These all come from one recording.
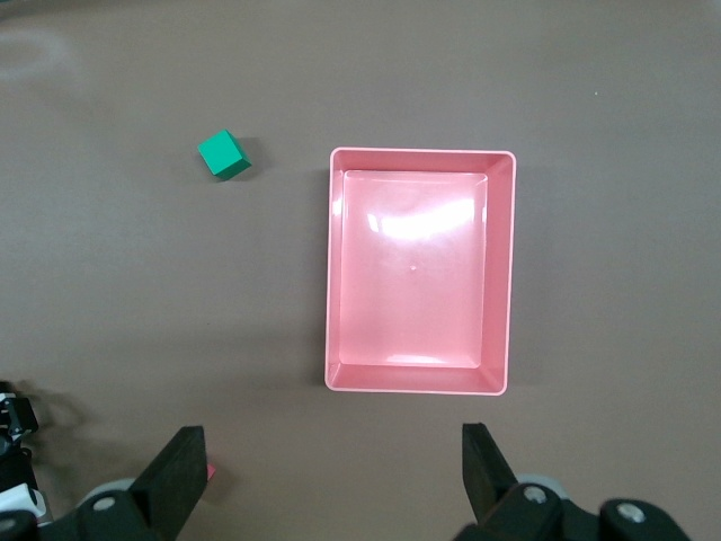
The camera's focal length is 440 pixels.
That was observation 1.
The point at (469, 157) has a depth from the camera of 0.59 m.
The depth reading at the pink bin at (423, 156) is 0.59 m.
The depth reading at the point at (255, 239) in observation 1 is 0.67 m.
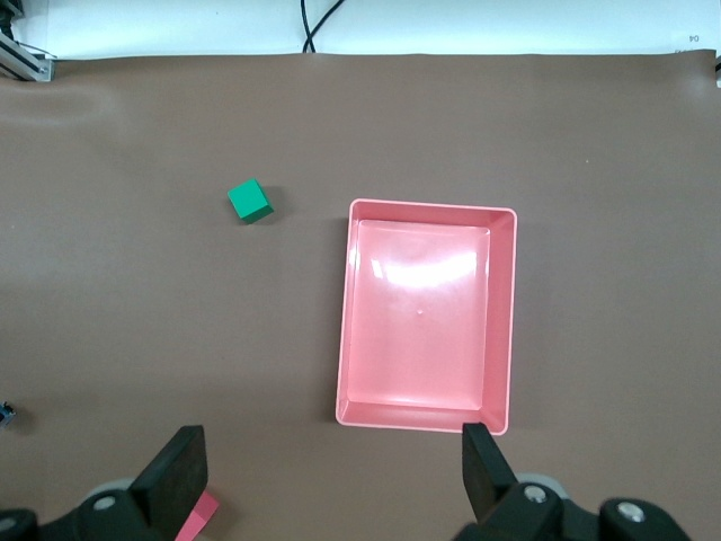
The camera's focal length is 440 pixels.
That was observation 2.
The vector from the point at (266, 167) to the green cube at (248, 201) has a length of 0.09 m.
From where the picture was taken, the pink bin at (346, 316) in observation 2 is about 0.66 m away.
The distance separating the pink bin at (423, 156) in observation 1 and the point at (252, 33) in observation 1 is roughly 0.33 m.
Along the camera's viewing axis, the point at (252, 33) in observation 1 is 0.66 m out.
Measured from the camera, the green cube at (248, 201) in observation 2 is 0.68 m away.
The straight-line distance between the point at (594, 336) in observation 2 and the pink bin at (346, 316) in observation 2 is 0.41 m.
